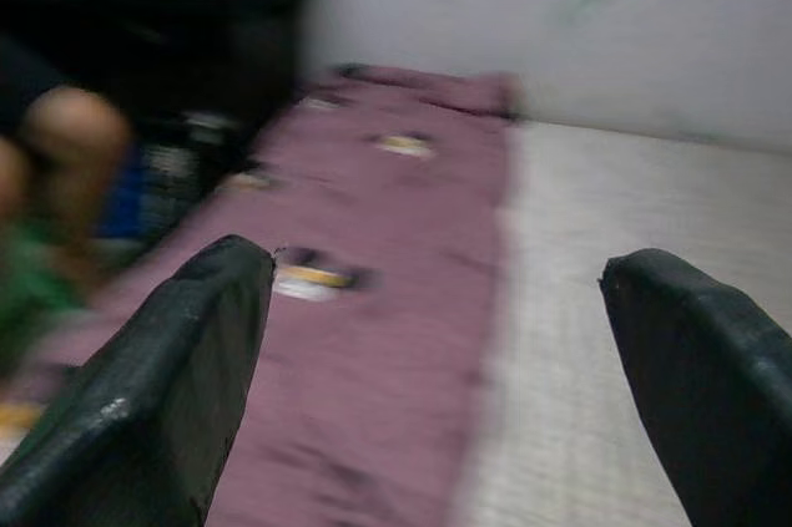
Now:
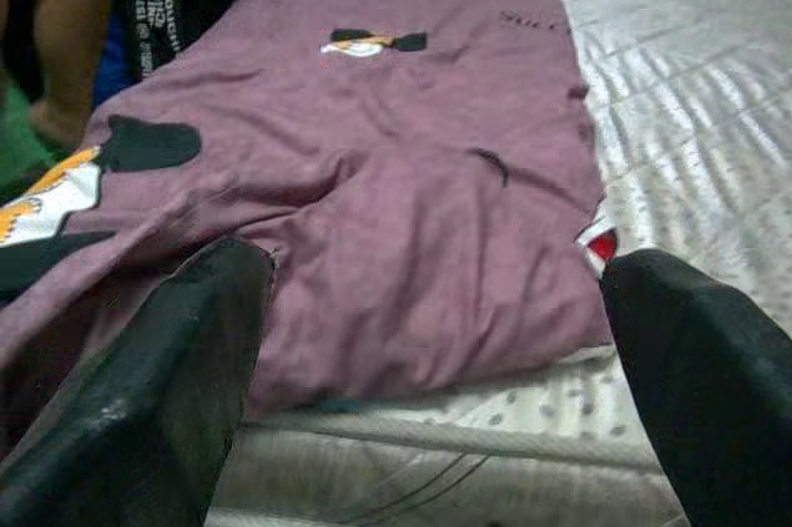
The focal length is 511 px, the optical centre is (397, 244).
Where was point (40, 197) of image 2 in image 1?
out of view
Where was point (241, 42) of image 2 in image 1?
hidden
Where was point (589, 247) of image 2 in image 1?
out of view
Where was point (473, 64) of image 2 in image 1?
[396, 321]
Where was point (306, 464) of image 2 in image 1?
out of view
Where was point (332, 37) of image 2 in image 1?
[288, 261]
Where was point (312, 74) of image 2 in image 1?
hidden
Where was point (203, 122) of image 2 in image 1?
hidden
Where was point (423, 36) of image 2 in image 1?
[366, 273]
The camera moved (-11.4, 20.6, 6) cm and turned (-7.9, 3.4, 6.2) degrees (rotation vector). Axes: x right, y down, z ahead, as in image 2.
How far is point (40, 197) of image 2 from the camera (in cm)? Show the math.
Same point in image 1: out of view, so can't triangulate
Depth by eye ~ 38.4 cm
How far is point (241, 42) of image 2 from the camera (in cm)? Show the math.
Same point in image 1: hidden, so can't triangulate
Depth by eye ~ 62.4 cm
